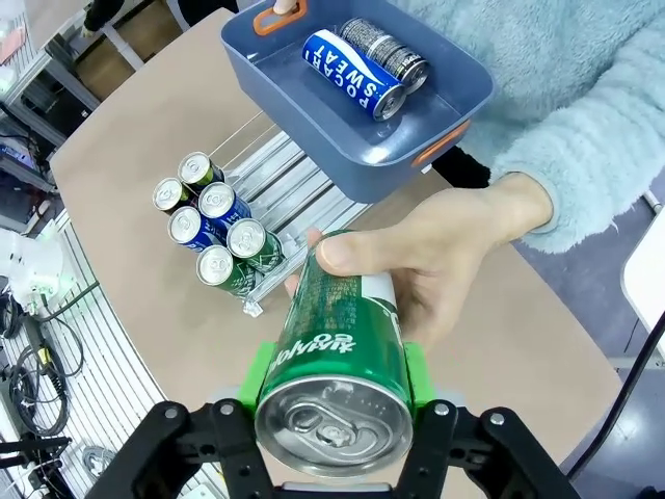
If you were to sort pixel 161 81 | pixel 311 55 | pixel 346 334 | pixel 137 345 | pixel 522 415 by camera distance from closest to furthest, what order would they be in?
1. pixel 346 334
2. pixel 311 55
3. pixel 522 415
4. pixel 137 345
5. pixel 161 81

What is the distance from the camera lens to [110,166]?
0.696 metres

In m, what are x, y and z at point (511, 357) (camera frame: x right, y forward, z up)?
(0.275, 0.514, -0.151)

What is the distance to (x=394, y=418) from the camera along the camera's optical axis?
103mm

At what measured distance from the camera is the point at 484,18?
34.6 centimetres

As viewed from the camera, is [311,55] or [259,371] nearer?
[259,371]

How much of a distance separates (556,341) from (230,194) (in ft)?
1.765

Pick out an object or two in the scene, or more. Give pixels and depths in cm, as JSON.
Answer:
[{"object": "slim green metal drink can", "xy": [338, 344], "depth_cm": 10.9}]

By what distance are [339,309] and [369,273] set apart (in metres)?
0.052

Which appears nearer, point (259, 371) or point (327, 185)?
point (259, 371)

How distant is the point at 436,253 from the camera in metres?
0.210

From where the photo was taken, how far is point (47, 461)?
68.7 cm

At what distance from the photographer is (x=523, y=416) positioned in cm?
49.1

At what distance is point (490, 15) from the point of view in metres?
0.338

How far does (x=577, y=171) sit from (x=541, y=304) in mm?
342

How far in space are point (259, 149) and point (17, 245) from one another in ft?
2.085

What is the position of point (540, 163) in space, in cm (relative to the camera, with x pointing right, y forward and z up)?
(16.2, 25.2, 7.3)

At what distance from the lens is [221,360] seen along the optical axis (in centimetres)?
57.3
